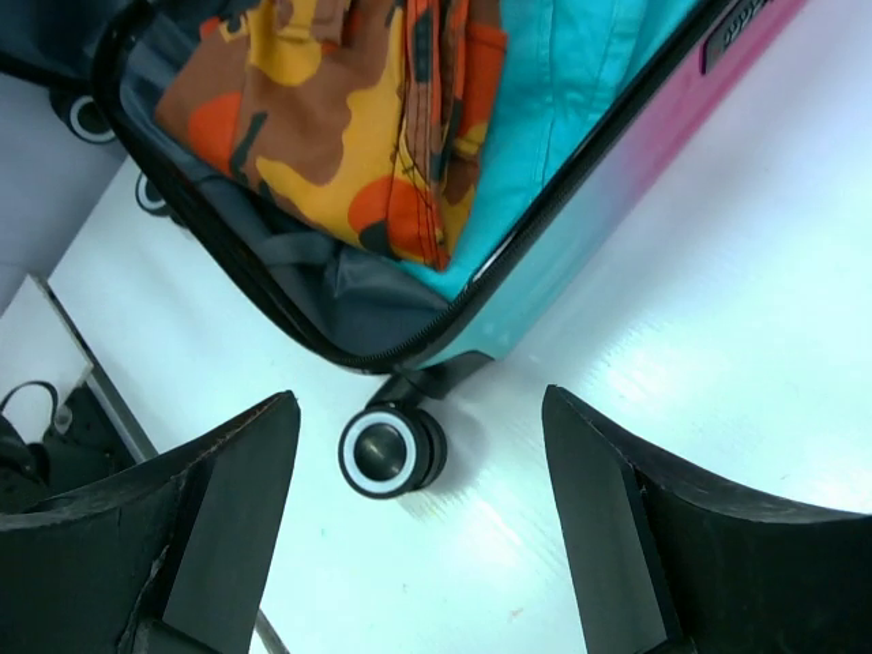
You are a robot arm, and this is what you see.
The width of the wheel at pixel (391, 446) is 6 cm.
